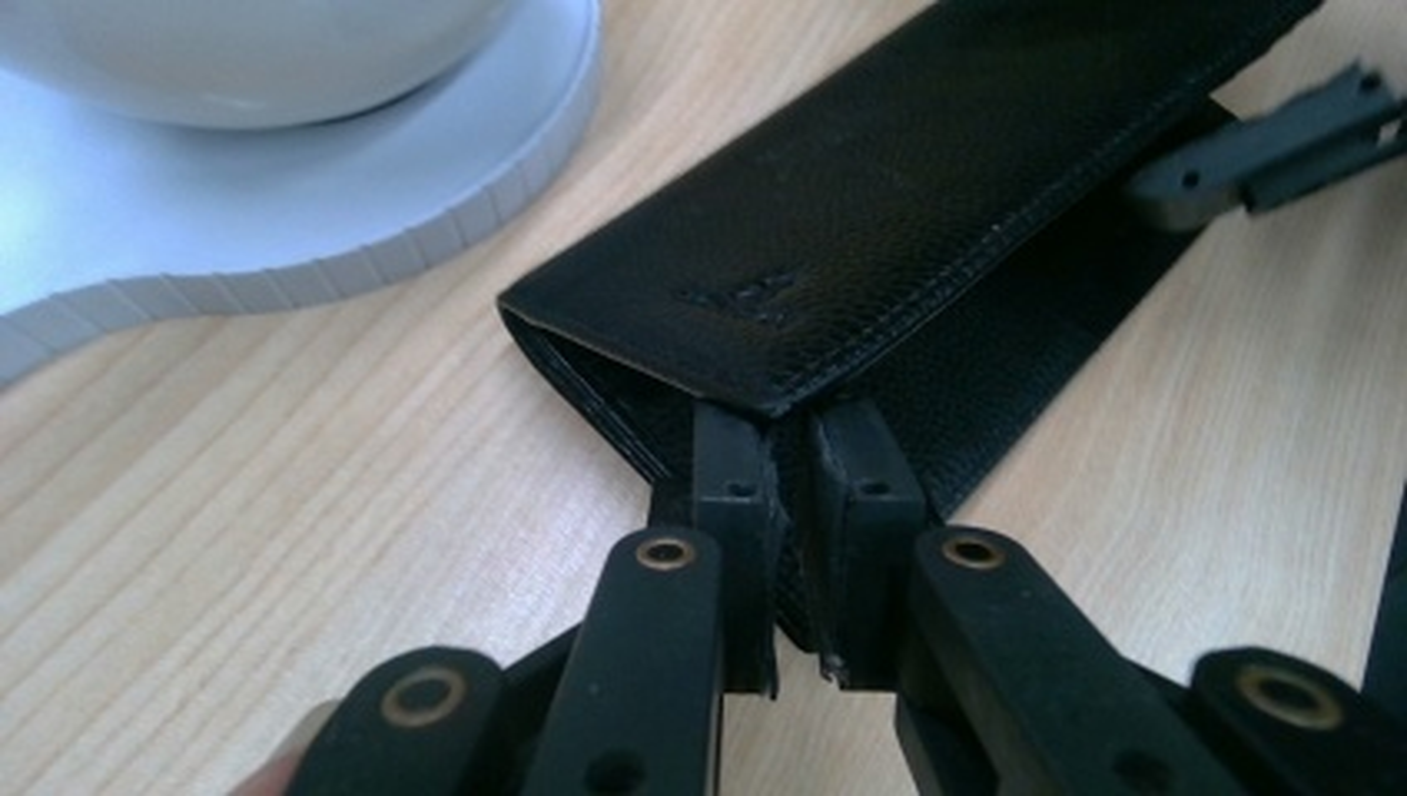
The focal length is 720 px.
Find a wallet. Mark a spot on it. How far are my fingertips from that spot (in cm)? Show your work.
Where the fingertips would meet: pixel (765, 446), depth ≈ 11.4 cm
Wallet: pixel (897, 257), depth ≈ 10.8 cm
Forward = object depth - fingertip depth = 10.8 - 11.4 = -0.6 cm
Right of the fingertips ≈ 1.9 cm
Down from the fingertips ≈ -2.9 cm
Straight-line distance = √(forward² + right² + down²) = √((-0.6)² + 1.9² + (-2.9)²) = 3.5 cm
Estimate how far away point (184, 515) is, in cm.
14.3
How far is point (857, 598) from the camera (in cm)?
7.9
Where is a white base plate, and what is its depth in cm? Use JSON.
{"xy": [167, 223], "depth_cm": 15.6}
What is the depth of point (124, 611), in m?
0.14
